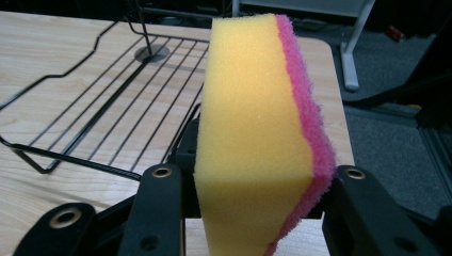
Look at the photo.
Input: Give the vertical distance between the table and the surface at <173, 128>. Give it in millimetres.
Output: 0 mm
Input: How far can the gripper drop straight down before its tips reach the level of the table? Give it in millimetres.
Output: 85 mm
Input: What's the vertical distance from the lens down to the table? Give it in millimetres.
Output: 175 mm
